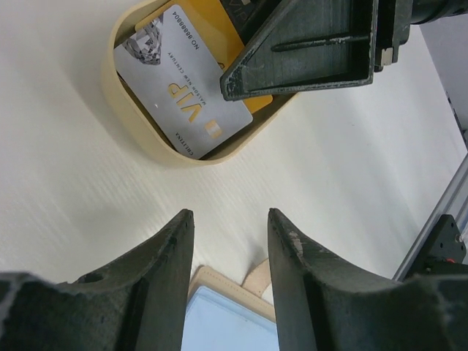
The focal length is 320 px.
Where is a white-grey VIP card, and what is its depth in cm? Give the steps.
Pixel: (170, 71)
Edges: (141, 28), (221, 142)
Size in pixels = sqrt((221 - 141)**2 + (142 - 28)**2) = 139 px
True size ~ 8.8 cm
Depth = focal length * true size / size in pixels = 320 * 8.8 / 139 = 20.3 cm
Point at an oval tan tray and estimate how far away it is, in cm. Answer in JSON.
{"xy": [124, 102], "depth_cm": 17.9}
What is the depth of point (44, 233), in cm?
18.0
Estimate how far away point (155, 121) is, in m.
0.20
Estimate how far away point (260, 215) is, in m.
0.26
